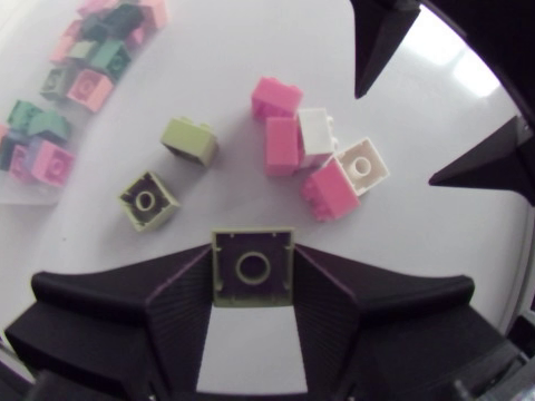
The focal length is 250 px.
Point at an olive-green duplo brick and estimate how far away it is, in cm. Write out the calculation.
Location: (190, 143)
Endpoints: (184, 157), (196, 126)
Span in the image = √((196 - 184)² + (157 - 126)²) = 33 px
Real span ≈ 2.2 cm
Distance = focal length × real span / span in the image = 250 × 2.2 / 33 = 16.7 cm
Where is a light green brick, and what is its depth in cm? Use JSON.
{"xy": [149, 205], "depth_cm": 16.3}
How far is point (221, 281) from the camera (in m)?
0.096
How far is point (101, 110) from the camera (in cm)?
20.1
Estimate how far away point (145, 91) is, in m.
0.203
